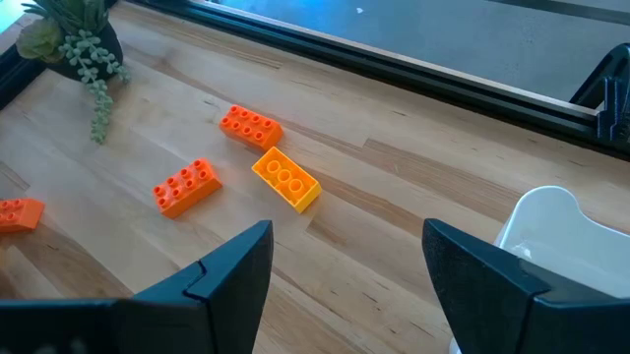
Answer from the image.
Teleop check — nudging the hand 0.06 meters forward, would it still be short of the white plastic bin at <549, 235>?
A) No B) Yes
B
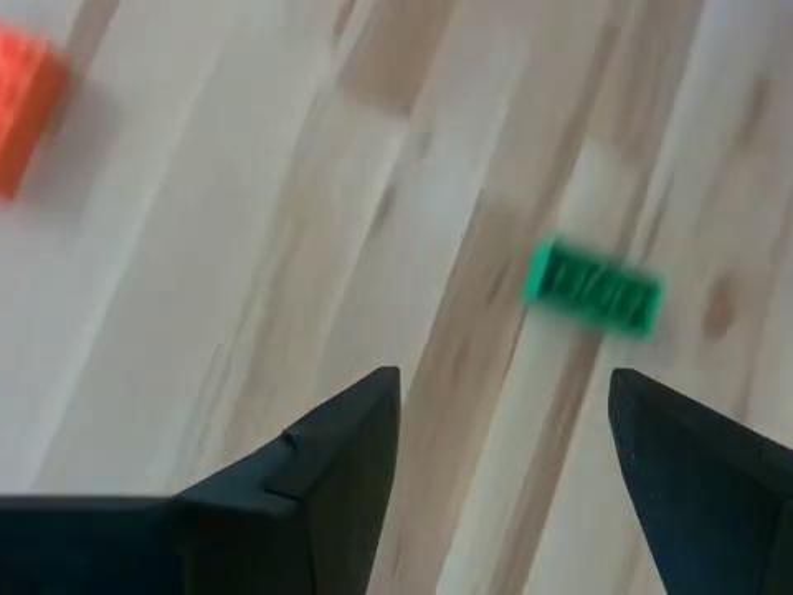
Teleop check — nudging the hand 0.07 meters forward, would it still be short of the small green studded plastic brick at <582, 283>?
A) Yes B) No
A
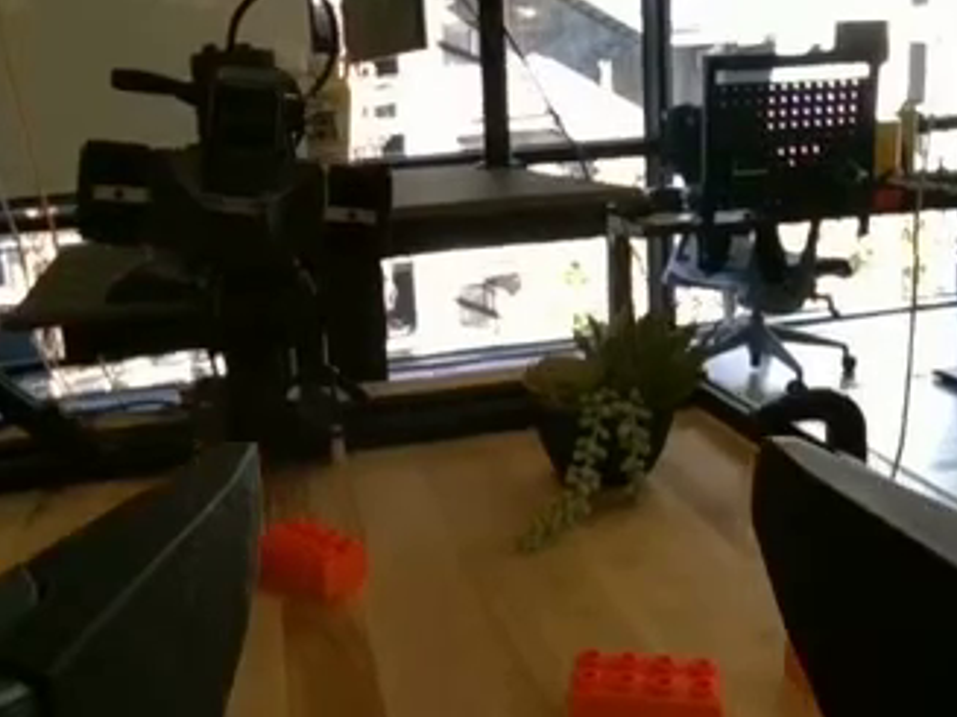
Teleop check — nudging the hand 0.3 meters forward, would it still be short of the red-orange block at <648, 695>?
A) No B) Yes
A
